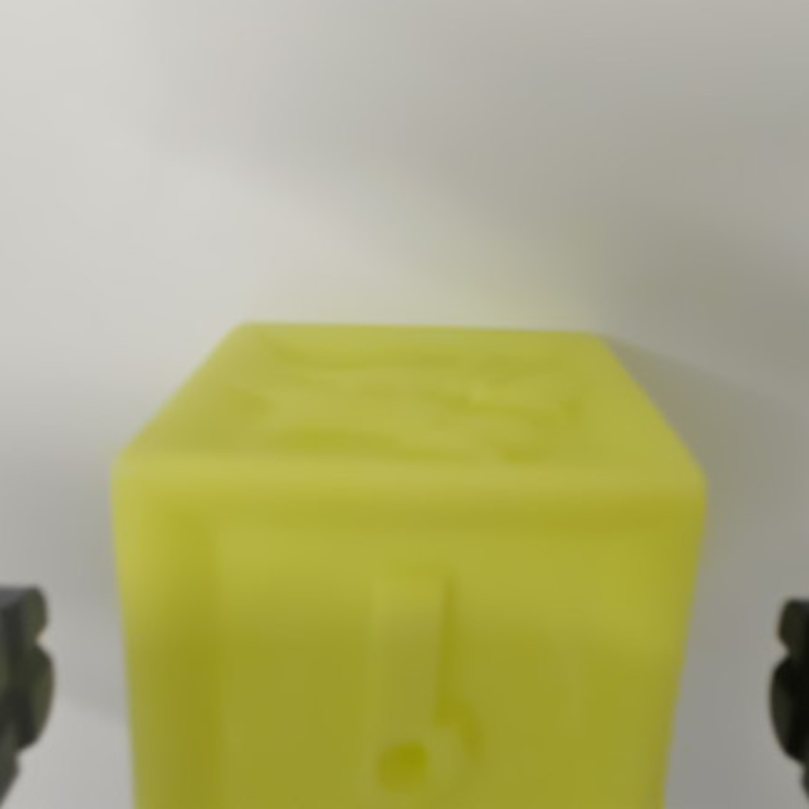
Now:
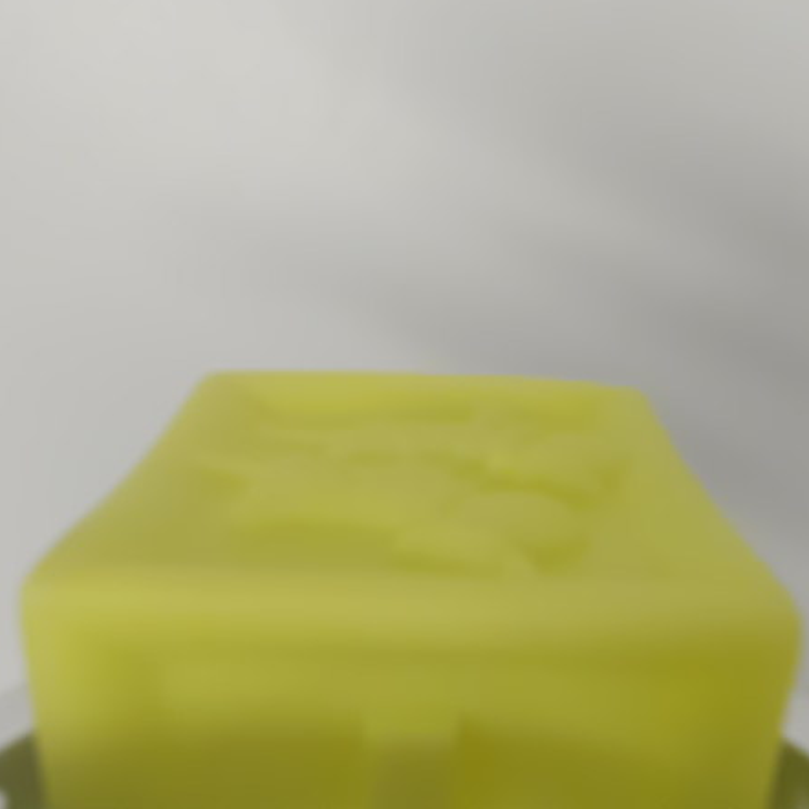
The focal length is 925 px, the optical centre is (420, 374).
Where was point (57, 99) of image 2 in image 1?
out of view
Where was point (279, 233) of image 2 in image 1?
[70, 424]
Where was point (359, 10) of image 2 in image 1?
out of view
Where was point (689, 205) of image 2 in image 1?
out of view
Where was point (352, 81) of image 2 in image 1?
[242, 34]
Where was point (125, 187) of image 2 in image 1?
out of view
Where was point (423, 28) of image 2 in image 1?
out of view
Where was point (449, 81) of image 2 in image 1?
[506, 34]
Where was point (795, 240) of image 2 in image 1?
out of view
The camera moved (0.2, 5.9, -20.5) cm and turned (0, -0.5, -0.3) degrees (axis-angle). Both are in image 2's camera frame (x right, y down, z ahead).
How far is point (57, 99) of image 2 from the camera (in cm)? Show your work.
Same point in image 1: out of view, so can't triangulate
Depth by eye ~ 32.5 cm
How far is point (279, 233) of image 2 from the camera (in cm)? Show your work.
Same point in image 1: (70, 424)
Lens distortion: small
Without the rotation = (70, 424) rotated by (0, 0.5, 0.3) degrees = (79, 422)
Disparity in x = 79 - 279 = -200 px
Pixels from centre = 79 - 420 = -341 px
Depth = (focal length * move right - pixels from centre * move ahead) / disparity = (925 * 0.2 - (-341) * (-20.5)) / (-200) = (185 - 6990.5) / (-200) = -6805.5 / (-200) = 34.0 cm
